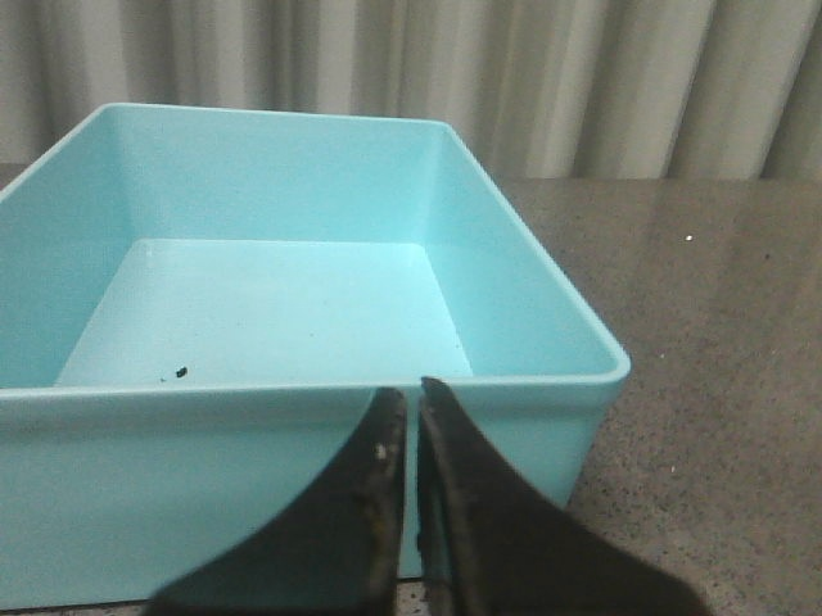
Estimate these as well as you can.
Question: What's the sideways correction so the jaws line up with the blue box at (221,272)? (Unit: cm) Answer in a sentence.
Answer: My estimate is 12.8 cm left.

Question: would 50 cm of forward travel leave the gripper short of the blue box
Write 1 for yes and 0 for no.
Answer: 0

